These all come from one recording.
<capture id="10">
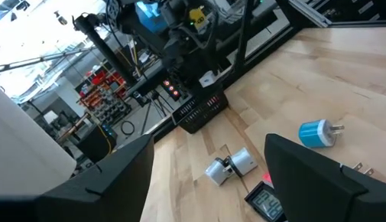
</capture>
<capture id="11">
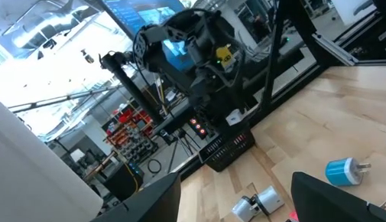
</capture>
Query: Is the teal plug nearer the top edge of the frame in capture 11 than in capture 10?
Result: No.
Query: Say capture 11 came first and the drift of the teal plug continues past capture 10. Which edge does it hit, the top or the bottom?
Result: The top.
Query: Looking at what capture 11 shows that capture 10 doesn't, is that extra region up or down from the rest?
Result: Up.
